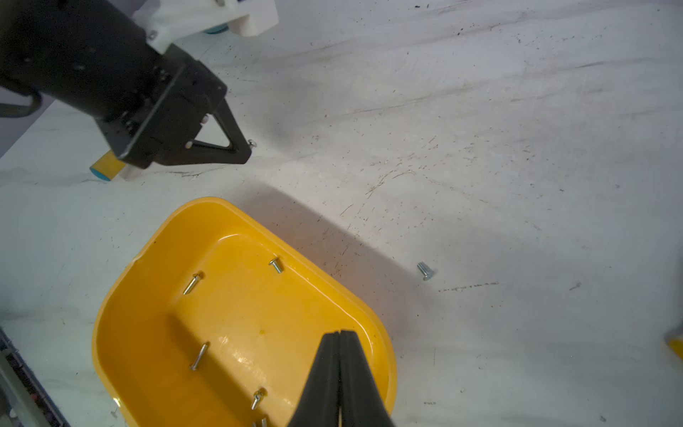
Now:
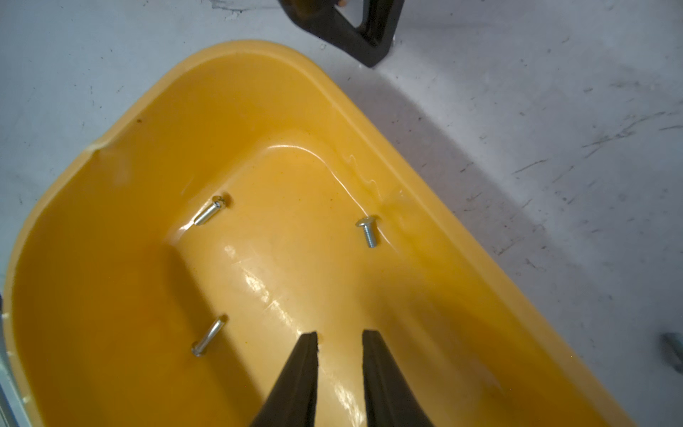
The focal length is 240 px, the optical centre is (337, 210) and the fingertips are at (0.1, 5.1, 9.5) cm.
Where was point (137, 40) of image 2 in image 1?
[139, 203]
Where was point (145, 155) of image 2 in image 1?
[156, 259]
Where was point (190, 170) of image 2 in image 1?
[179, 262]
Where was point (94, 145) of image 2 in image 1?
[135, 258]
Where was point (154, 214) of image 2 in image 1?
[160, 292]
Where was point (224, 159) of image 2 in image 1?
[197, 252]
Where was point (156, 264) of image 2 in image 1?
[162, 325]
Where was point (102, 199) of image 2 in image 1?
[136, 286]
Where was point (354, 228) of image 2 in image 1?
[269, 266]
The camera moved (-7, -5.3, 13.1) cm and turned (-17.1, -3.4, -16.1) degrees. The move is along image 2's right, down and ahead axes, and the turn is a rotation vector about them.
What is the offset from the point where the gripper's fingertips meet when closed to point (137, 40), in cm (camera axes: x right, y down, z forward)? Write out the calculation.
Same point in image 1: (139, 203)
Lens distortion: small, but non-square pixels can throw off triangulation
Depth ≈ 19.6 cm
Right of the camera ≈ -16.4 cm
Down from the camera ≈ -13.0 cm
Offset = (right, down, depth) − fingertips = (-16.4, -13.0, 19.6) − (0.1, 5.1, 9.5) = (-16.5, -18.1, 10.1) cm
Between the fingers? no
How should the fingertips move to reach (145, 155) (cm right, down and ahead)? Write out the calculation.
Same point in image 1: (156, 259)
Lens distortion: small
With the camera's turn undone = (156, 259) rotated by (17.1, 3.4, 16.1) degrees = (179, 138)
Parallax in x = 179 − 145 = 34 px
Pixels from centre = 179 − 337 = -158 px
Depth = (focal length × move right − pixels from centre × move ahead) ÷ parallax = (240 × (-7) − (-158) × 13.1) ÷ 34 = (-1680 − (-2069.8)) ÷ 34 = 389.8 ÷ 34 = 11.5 cm
Right of the camera = (x − centre x) × depth ÷ focal length = (145 − 337) × 11.5 ÷ 240 = -9.2 cm
Down from the camera = (y − centre y) × depth ÷ focal length = (155 − 210) × 11.5 ÷ 240 = -2.6 cm
Offset = (right, down, depth) − fingertips = (-9.2, -2.6, 11.5) − (0.1, 5.1, 9.5) = (-9.3, -7.7, 2.0) cm
Between the fingers? no
